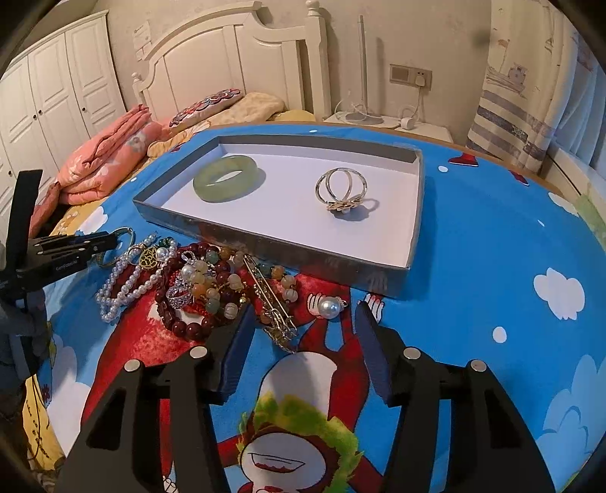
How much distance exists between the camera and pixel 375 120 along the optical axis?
778 mm

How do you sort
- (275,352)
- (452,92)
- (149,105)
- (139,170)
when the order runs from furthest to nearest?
(149,105)
(139,170)
(452,92)
(275,352)

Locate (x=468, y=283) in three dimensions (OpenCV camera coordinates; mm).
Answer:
(121, 24, 141)

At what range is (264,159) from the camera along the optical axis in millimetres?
292

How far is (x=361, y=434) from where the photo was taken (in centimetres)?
9.1

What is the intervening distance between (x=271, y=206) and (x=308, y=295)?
10.3cm

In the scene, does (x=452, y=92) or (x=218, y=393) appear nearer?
(x=218, y=393)

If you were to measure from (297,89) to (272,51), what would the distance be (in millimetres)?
237

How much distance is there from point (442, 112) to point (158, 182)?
1.027 m

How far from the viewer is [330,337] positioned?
132mm

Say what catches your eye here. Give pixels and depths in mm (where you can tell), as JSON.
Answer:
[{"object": "green jade bangle", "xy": [229, 178]}, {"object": "white headboard", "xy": [235, 57], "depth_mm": 836}, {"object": "gold pin", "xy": [273, 300], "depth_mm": 142}, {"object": "pearl strand", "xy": [124, 289]}, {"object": "grey tray", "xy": [288, 247], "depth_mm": 146}, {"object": "gold ring", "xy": [341, 190]}]

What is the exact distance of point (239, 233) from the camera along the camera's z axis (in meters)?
0.158

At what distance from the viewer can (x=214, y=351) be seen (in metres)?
0.076

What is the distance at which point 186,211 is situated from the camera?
0.233 meters

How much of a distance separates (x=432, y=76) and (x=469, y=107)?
19.5cm

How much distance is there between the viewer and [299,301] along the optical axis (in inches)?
5.96

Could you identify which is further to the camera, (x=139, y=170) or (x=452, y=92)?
(x=139, y=170)

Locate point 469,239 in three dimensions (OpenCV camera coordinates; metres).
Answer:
(0.144, -0.010, 0.168)
